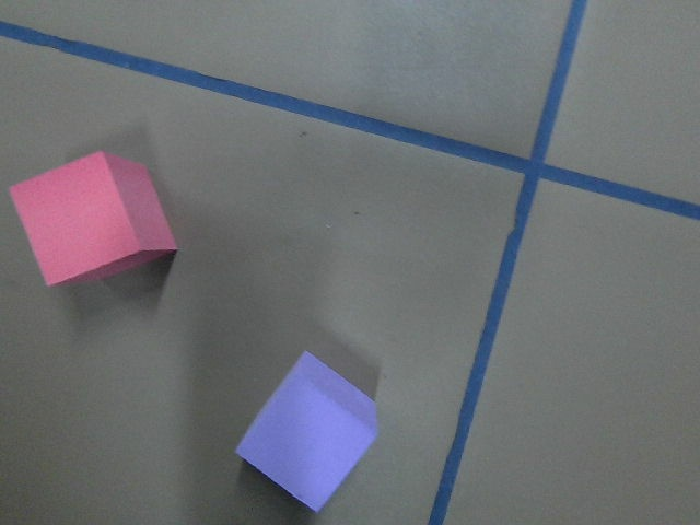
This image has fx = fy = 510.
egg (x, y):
Not in the image
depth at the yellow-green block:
Can't see any yellow-green block
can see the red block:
Yes
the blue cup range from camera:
No blue cup in this image
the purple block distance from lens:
289 mm
